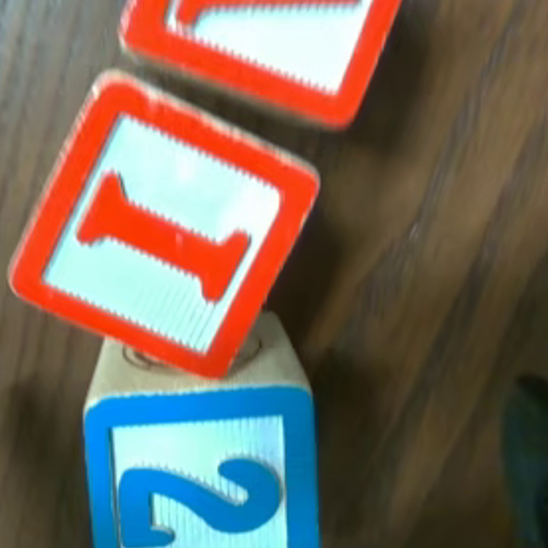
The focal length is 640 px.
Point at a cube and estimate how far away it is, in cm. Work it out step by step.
Position in the image: (198, 444)
Edges: (86, 440), (314, 432)
Size in the image = √((314 − 86)² + (440 − 432)²) = 228 px
Physical size ≈ 2.9 cm
Depth = focal length × physical size / size in the image = 640 × 2.9 / 228 = 8.1 cm
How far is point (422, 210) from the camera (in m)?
0.11
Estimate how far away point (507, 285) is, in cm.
11.4
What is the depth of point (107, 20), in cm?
10.3
